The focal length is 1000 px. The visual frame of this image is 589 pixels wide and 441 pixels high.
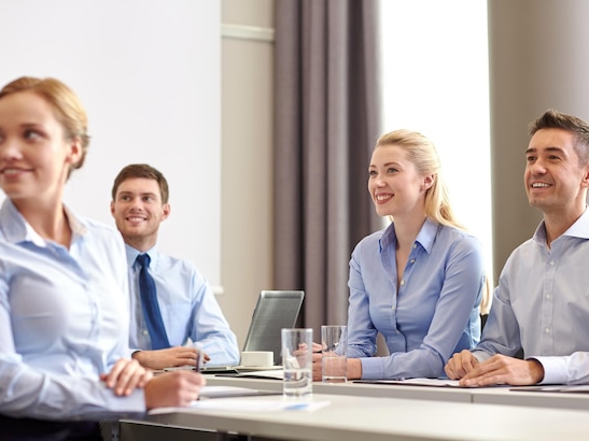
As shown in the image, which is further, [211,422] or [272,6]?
[272,6]

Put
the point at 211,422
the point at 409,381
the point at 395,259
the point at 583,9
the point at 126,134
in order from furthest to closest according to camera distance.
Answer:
the point at 126,134 > the point at 583,9 > the point at 395,259 > the point at 409,381 > the point at 211,422

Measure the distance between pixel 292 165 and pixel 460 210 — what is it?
115 centimetres

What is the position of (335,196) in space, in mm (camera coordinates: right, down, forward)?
(215, -127, 5228)

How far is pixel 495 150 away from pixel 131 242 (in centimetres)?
167

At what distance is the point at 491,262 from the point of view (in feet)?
15.0

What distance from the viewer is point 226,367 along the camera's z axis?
2.86 metres

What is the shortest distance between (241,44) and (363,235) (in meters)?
1.33

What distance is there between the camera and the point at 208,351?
3.37 metres

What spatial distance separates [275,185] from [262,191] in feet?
0.29

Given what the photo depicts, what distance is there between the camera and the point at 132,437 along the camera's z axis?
2.46 m

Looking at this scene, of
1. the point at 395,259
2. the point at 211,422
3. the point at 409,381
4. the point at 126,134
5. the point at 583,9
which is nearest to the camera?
the point at 211,422

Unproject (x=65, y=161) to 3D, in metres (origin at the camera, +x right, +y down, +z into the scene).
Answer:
(-0.43, -0.11, 1.86)

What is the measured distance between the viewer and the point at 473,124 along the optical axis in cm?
478

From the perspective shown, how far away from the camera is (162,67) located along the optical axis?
5073 mm

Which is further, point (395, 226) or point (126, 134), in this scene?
point (126, 134)

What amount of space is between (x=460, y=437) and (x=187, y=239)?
3818mm

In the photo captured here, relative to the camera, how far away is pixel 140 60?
4.99 metres

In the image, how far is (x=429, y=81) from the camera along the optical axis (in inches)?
197

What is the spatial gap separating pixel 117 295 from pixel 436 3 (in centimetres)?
346

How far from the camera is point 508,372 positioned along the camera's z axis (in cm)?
237

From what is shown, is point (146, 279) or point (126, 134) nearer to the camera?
point (146, 279)

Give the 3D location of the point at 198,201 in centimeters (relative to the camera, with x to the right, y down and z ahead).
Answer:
(-50, -10, 518)
